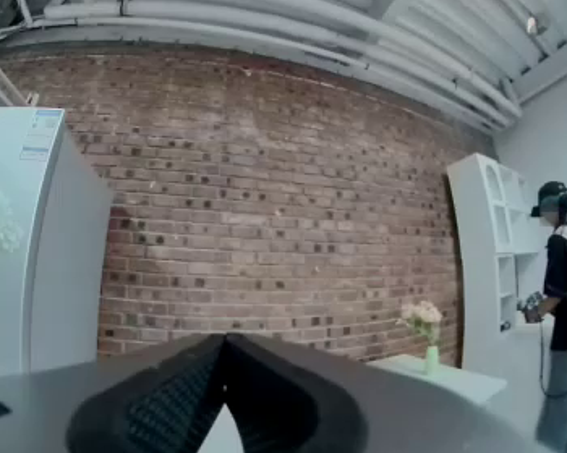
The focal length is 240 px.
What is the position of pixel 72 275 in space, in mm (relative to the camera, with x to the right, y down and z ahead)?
(-565, 151, 509)

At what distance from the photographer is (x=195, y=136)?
1.102 metres

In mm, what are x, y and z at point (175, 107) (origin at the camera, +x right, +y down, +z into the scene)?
(-541, -622, 1091)

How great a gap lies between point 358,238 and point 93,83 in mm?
1697

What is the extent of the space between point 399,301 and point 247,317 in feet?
2.913

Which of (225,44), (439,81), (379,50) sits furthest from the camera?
(439,81)

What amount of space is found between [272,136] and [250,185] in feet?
1.066

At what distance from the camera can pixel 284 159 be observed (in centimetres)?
127.0

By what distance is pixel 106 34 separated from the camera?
98.8cm

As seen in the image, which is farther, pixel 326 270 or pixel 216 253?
pixel 326 270

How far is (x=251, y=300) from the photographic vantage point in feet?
3.489

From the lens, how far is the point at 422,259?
1.517 m

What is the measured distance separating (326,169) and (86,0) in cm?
168.7

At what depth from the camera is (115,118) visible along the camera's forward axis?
0.955 m

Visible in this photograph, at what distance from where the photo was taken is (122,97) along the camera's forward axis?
984 millimetres

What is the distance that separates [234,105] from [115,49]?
0.838 metres

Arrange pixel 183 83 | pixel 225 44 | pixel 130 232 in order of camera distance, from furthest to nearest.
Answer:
pixel 225 44 → pixel 183 83 → pixel 130 232

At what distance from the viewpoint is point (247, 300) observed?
3.462 feet

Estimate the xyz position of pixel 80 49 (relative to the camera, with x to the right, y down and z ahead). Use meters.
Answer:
(-1.176, -1.077, 0.919)

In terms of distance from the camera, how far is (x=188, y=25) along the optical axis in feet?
3.350

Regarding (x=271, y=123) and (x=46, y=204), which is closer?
(x=46, y=204)

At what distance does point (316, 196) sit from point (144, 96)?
3.488ft

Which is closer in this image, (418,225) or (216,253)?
(216,253)
